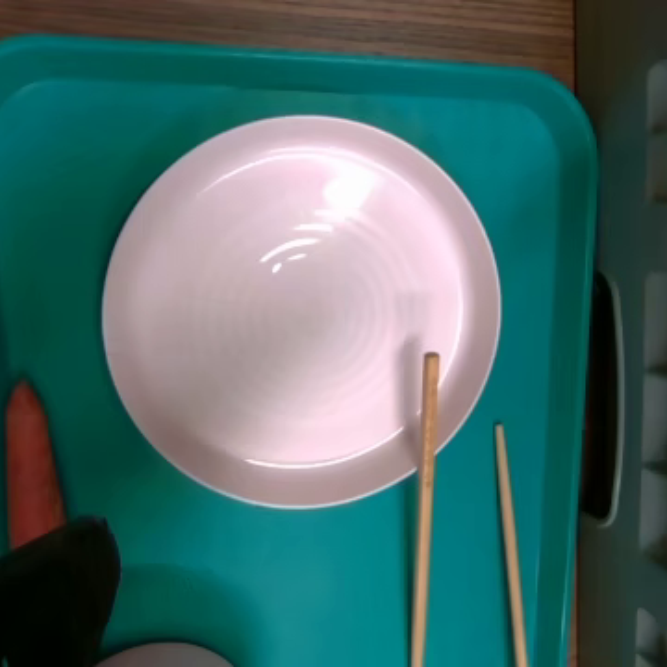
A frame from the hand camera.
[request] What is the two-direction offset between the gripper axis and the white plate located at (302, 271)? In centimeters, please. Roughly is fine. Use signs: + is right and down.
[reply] [-5, 3]
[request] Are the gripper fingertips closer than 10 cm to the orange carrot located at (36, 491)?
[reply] no
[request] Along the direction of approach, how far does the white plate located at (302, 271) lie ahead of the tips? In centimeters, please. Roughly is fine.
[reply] 21
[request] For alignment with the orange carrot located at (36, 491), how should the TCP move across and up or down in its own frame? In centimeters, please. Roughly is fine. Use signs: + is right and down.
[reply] [-16, 11]
